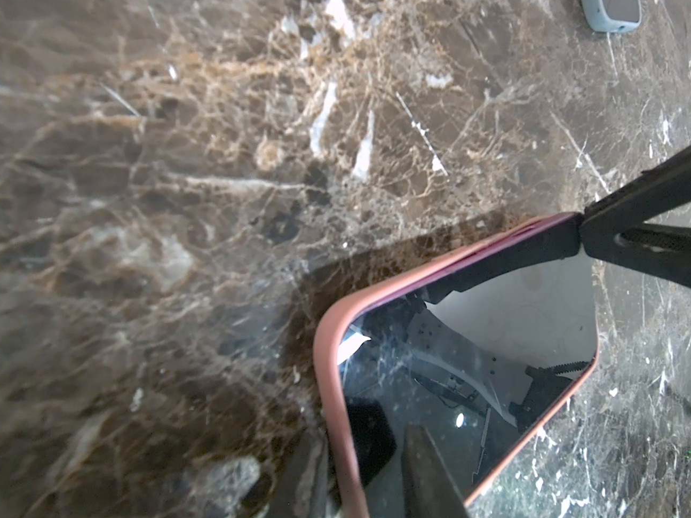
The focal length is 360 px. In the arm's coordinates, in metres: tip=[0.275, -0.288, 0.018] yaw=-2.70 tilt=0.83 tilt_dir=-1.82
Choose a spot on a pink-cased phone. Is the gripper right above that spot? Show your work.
Pink-cased phone: pixel (349, 309)
Spot straight below the gripper: (361, 454)
Offset right in the picture ≈ -0.006 m
Offset up in the picture ≈ 0.036 m
Picture right, in the arm's axes = (cos(yaw), sin(yaw)) = (cos(-2.70), sin(-2.70)) = (-0.904, -0.427)
Picture up, in the arm's axes = (-sin(yaw), cos(yaw)) = (0.427, -0.904)
Move = offset right × picture right + offset up × picture up = -0.006 × (-0.904, -0.427) + 0.036 × (0.427, -0.904) = (0.021, -0.030) m
Target = tip + move = (0.275, -0.288) + (0.021, -0.030) = (0.296, -0.318) m
Length of the move = √(0.021² + (-0.030)²) = 0.037 m
Lined up (within 0.02 m)? 0.037 ≥ 0.02, so no
